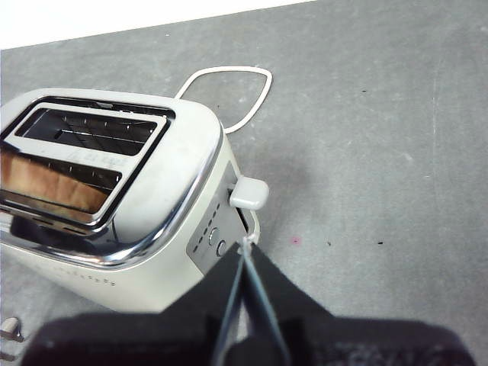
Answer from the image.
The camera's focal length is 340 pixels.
end effector tip to the button at column 250, row 192 distance (centimetres):
15
